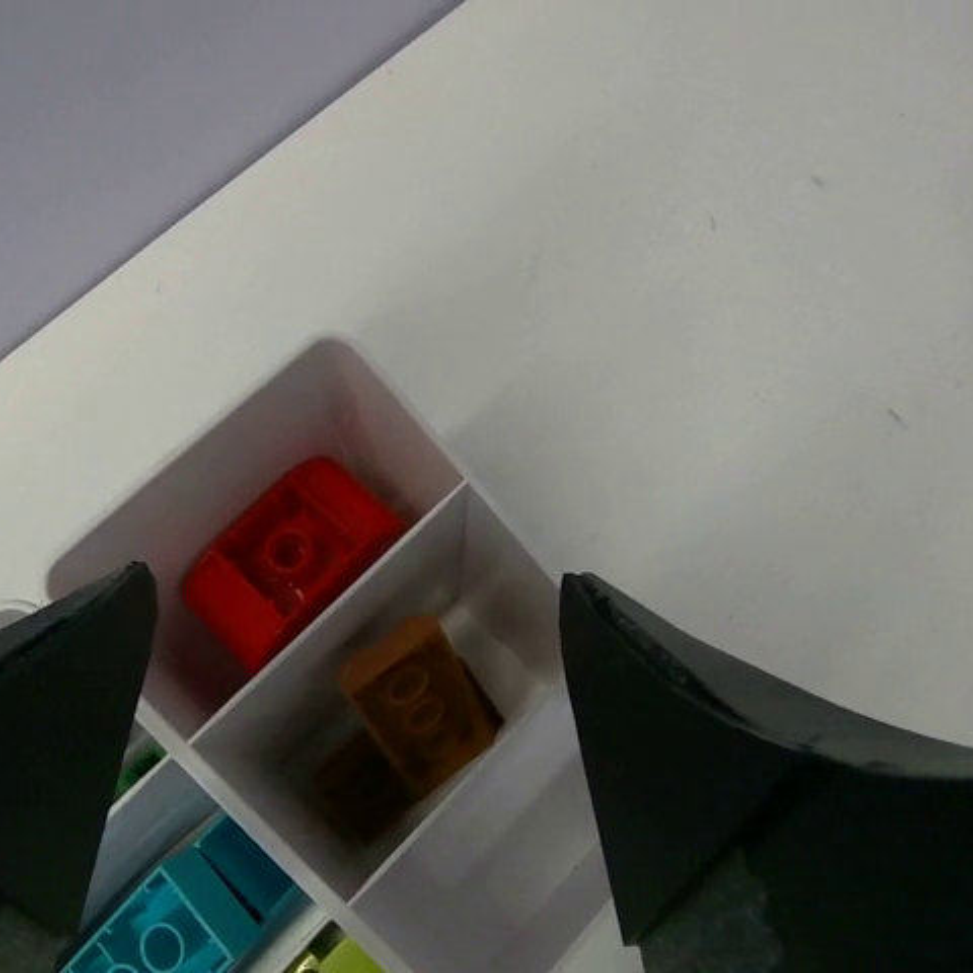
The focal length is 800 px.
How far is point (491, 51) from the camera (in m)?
0.403
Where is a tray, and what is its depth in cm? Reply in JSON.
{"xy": [349, 376], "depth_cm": 20.8}
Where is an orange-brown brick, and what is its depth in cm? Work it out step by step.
Location: (420, 700)
Endpoints: (373, 737), (469, 673)
Size in pixels = sqrt((469 - 373)^2 + (737 - 673)^2) = 115 px
Actual size ≈ 3.4 cm
Distance from the camera = focal length * actual size / size in pixels = 800 * 3.4 / 115 = 23.7 cm
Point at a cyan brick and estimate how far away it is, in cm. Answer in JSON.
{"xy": [179, 925], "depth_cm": 21.4}
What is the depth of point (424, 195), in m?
0.375
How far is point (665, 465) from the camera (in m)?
0.318
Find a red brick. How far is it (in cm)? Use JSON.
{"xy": [292, 558], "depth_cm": 22.9}
